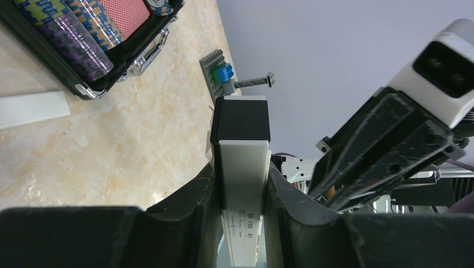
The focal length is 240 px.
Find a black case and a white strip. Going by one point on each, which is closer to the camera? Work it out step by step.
Black case: at (126, 55), depth ≈ 31.8 cm
White strip: at (30, 108), depth ≈ 24.1 cm
Compare the depths: 24.1 < 31.8
Answer: white strip
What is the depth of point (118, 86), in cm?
34.7
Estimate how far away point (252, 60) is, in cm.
82.0
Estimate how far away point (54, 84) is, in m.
0.265
